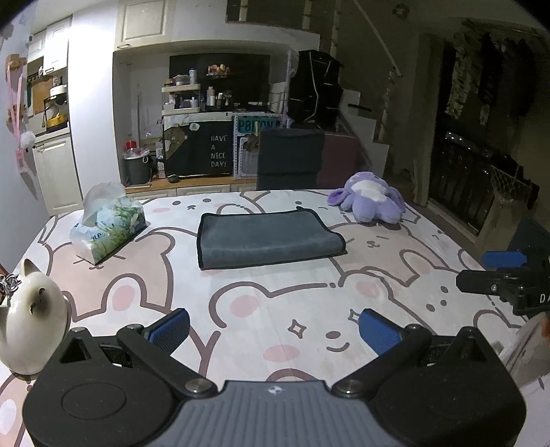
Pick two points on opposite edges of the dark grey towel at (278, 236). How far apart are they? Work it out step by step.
Real size: about 30.4 cm
Opposite edges: (196, 242), (337, 232)
Size in pixels = sqrt((337 - 196)^2 + (242 - 232)^2) = 141 px
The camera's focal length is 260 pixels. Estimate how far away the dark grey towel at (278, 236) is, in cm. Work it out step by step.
Distance from the camera = focal length * real size / size in pixels = 260 * 30.4 / 141 = 56.1 cm
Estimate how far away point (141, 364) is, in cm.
7.2
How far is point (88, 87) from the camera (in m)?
1.32
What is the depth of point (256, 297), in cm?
42.0
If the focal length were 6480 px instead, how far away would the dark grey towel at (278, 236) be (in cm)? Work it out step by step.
Distance from the camera = focal length * real size / size in pixels = 6480 * 30.4 / 141 = 1397.1 cm
